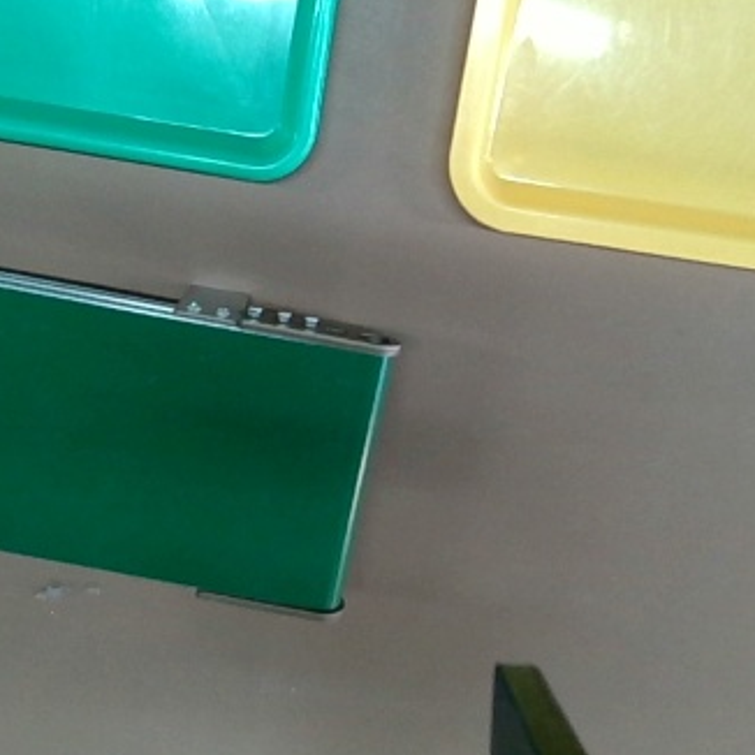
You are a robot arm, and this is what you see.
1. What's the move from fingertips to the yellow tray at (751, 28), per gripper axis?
Right by 9.8 in, up by 7.6 in, forward by 12.5 in.
